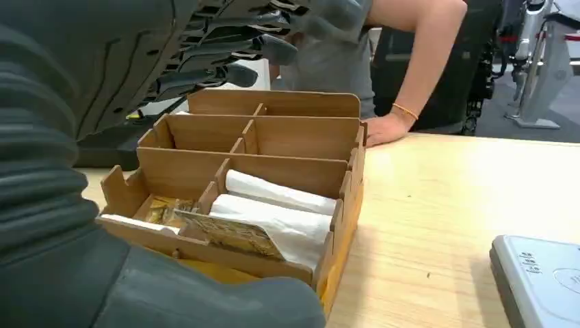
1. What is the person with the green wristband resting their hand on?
The table; the wristband is orange, not green.
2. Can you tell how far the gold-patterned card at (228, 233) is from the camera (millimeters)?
156 mm
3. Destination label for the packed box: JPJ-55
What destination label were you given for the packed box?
JPJ-55
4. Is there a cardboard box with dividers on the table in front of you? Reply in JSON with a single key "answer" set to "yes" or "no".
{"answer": "yes"}
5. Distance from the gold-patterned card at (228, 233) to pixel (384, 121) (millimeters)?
454 mm
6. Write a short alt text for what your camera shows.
A dark robotic hand reaches over a divided cardboard box on a wooden table while a person stands behind it.
